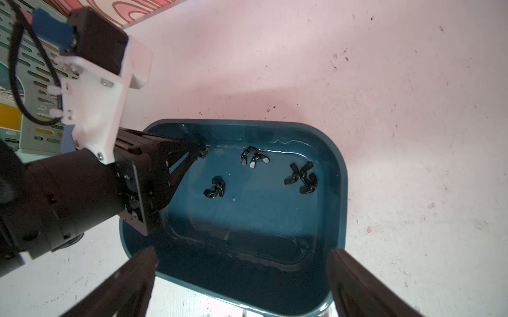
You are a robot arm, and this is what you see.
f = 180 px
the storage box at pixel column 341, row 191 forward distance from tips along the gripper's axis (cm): 7.0
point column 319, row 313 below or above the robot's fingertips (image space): below
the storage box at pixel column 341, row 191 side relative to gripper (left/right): right
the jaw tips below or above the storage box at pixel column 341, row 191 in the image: below
